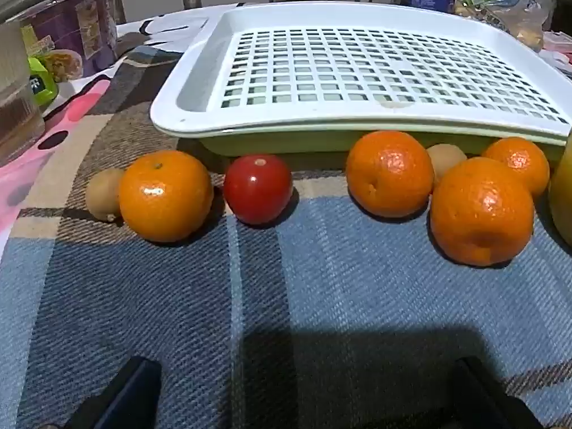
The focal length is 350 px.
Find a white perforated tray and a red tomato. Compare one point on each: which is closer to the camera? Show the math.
White perforated tray: at (312, 64), depth ≈ 23.2 cm
Red tomato: at (259, 181), depth ≈ 13.3 cm
Comparison: 13.3 < 23.2
Closer to the camera: red tomato
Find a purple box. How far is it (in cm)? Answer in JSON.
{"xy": [70, 30], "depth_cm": 23.3}
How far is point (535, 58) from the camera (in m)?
0.238
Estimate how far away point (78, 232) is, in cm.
14.4
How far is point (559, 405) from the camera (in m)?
0.096
